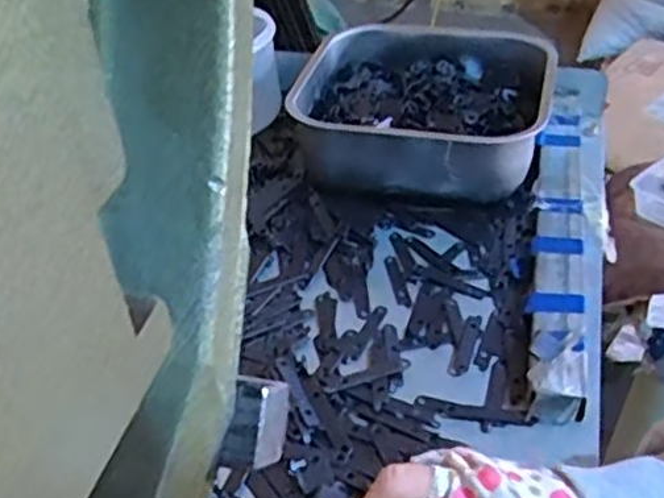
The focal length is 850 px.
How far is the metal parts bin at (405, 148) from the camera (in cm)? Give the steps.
Opposite edges: (286, 96), (548, 118)
Actual span ≈ 19.8 cm
Span in the image = √((548 − 286)² + (118 − 96)²) = 263 px
Distance = focal length × actual span / span in the image = 850 × 19.8 / 263 = 64.0 cm
